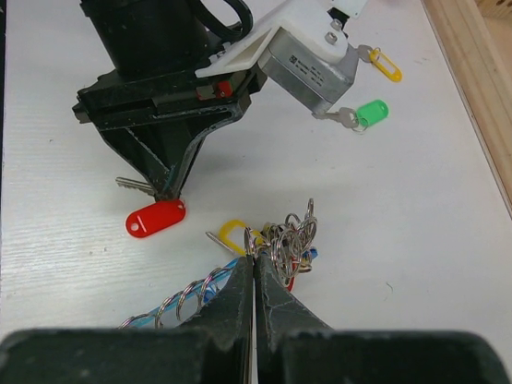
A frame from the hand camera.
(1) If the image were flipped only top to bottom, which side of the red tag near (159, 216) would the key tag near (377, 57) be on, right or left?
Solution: right
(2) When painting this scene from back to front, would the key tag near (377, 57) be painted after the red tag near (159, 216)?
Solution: no
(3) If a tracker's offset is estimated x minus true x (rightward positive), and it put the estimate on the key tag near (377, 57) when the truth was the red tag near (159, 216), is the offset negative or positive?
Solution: positive
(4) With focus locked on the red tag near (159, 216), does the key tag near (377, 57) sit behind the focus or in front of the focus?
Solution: behind the focus
